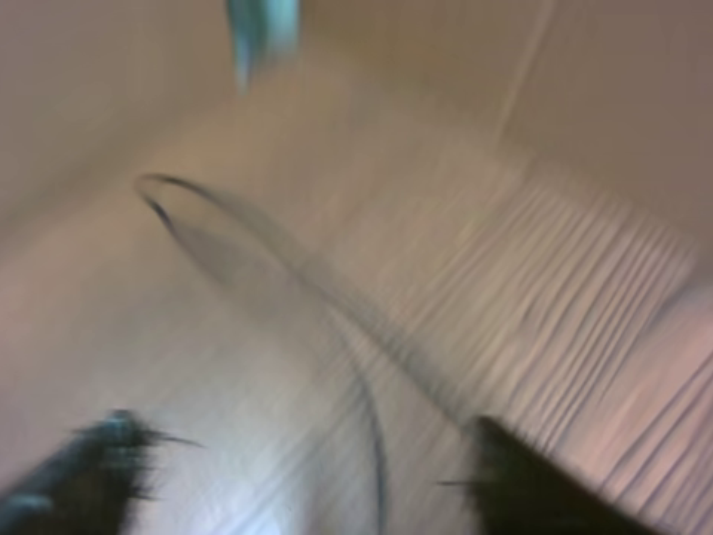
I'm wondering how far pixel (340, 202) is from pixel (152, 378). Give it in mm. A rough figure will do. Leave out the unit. 172
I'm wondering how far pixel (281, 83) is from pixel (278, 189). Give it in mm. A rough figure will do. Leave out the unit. 112
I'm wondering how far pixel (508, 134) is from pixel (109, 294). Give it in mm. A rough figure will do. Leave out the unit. 310
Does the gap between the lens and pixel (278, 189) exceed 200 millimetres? Yes
